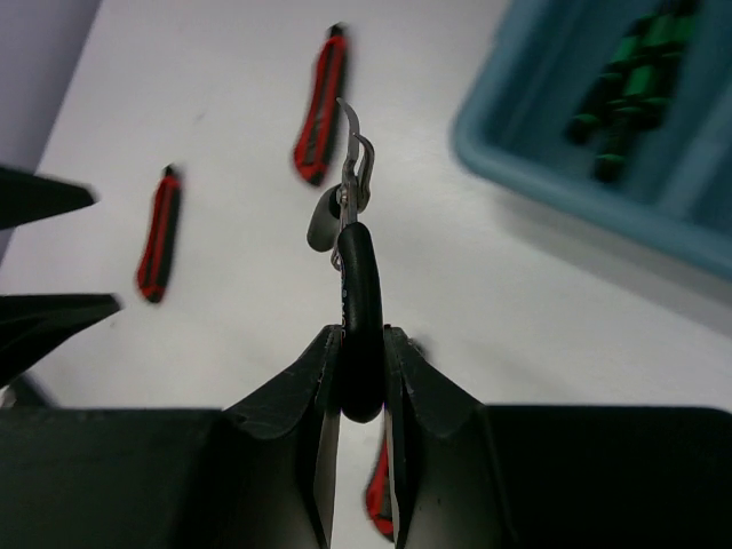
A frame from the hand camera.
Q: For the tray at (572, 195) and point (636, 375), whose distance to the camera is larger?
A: Point (636, 375) lies farther out.
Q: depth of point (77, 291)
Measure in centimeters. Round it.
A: The camera is 59 cm from point (77, 291).
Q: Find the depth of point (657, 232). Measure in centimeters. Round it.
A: Approximately 23 cm.
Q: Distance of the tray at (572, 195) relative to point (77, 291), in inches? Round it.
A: Somewhere around 24 in.
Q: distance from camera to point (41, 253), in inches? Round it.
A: About 25 in from the camera.
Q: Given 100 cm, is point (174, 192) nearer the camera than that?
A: Yes.
